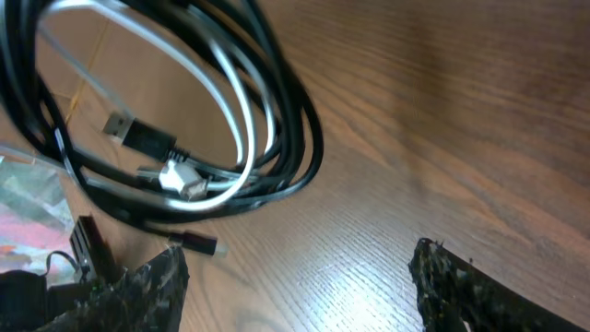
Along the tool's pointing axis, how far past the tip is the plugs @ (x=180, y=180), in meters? Estimated 0.053 meters.
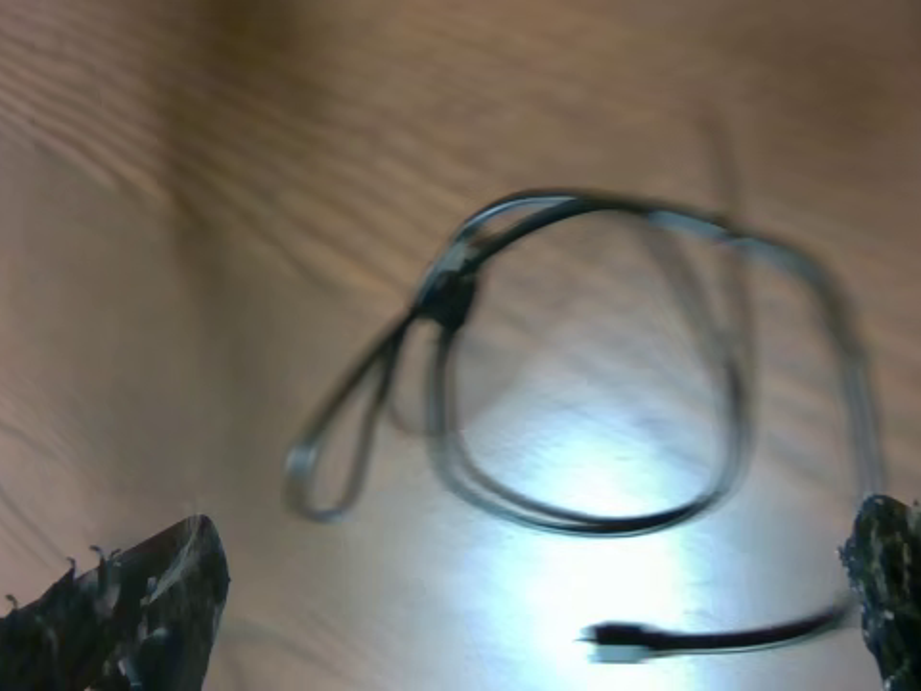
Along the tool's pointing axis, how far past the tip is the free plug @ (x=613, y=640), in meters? Estimated 0.104 meters.
